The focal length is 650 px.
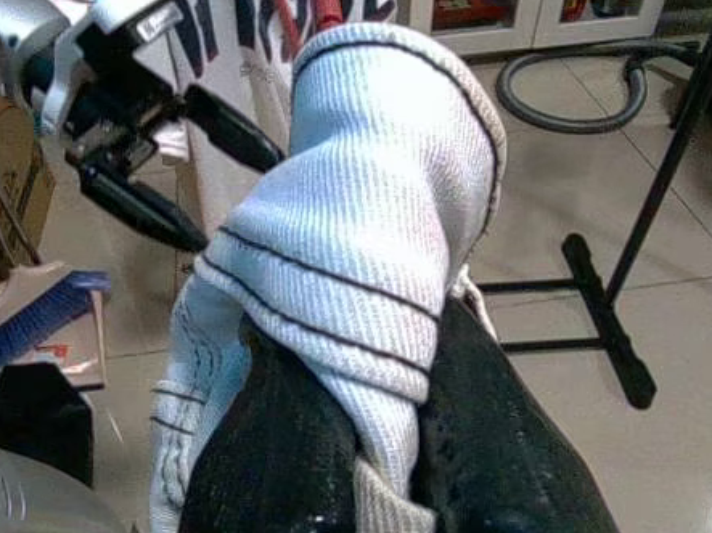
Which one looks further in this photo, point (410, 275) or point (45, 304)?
point (45, 304)

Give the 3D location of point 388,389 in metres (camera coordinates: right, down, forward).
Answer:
(0.003, 0.012, 0.062)

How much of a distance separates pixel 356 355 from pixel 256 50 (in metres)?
0.759

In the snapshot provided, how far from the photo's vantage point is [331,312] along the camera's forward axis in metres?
0.065

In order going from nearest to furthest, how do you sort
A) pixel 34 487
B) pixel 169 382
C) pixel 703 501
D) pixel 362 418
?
pixel 362 418, pixel 169 382, pixel 34 487, pixel 703 501

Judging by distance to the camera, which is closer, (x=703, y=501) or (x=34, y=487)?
(x=34, y=487)

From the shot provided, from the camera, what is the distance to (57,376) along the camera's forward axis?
98.2 centimetres

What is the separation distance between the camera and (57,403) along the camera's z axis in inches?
37.22

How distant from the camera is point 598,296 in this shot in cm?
118.8

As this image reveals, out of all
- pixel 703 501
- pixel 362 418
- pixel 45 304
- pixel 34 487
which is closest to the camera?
pixel 362 418

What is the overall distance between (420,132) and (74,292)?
4.184 feet

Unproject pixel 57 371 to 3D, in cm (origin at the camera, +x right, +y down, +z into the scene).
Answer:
(-47.2, 16.6, 99.1)

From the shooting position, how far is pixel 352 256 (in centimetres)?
6.5

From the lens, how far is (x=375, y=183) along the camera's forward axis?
0.069m

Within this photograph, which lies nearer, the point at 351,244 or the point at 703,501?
the point at 351,244

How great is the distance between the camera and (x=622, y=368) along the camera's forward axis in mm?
1105

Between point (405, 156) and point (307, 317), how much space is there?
0.021 m

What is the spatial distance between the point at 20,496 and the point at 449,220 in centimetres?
48.6

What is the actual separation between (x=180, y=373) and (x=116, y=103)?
253mm

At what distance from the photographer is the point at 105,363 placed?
3.887ft

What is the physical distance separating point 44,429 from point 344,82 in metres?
0.989

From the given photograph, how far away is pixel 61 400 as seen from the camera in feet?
3.123

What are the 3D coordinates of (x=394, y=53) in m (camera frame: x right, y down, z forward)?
(0.005, -0.026, 0.078)
